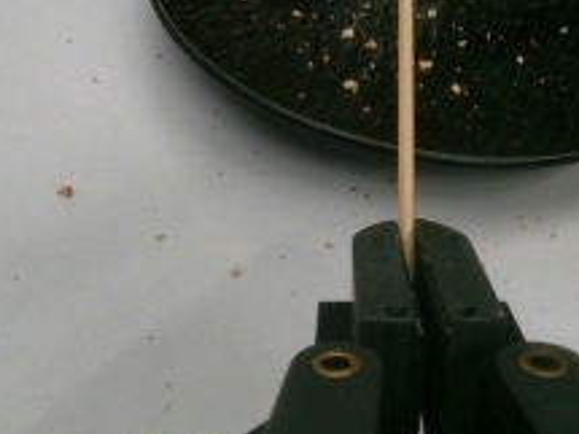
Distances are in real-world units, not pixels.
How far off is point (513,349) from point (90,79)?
6.9 inches
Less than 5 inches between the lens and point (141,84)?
no
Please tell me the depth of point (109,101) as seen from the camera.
7.8 inches
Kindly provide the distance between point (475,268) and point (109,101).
5.9 inches
